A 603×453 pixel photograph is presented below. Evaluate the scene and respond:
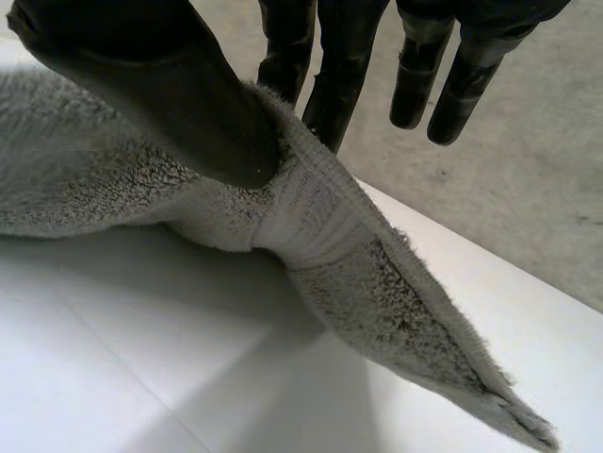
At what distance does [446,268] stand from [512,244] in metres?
0.153

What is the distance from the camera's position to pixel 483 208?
593 mm

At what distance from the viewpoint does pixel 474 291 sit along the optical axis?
489mm

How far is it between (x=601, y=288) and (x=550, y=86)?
299 mm

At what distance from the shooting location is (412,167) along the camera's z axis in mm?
638

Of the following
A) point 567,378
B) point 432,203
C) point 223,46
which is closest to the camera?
point 567,378

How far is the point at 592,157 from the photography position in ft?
1.666

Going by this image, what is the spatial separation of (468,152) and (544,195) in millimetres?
125

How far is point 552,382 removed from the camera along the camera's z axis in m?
0.400

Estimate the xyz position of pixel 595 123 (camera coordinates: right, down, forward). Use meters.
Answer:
(0.404, -0.136, 0.498)

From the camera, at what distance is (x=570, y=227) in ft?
1.764

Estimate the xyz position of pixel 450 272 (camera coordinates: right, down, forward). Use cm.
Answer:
(21.0, 6.7, 50.8)

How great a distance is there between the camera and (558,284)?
55.9cm

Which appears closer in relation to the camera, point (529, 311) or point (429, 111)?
point (529, 311)

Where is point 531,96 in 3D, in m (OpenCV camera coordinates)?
(0.336, -0.182, 0.529)

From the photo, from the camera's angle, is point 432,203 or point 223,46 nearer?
point 432,203

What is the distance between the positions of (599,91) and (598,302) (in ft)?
0.979

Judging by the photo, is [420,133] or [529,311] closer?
[529,311]

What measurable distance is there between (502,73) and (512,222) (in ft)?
0.735

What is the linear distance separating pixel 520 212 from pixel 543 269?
9.4 cm

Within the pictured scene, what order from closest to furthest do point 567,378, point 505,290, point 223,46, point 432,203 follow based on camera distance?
1. point 567,378
2. point 505,290
3. point 432,203
4. point 223,46

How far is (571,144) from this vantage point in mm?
517

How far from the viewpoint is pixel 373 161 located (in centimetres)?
67.1
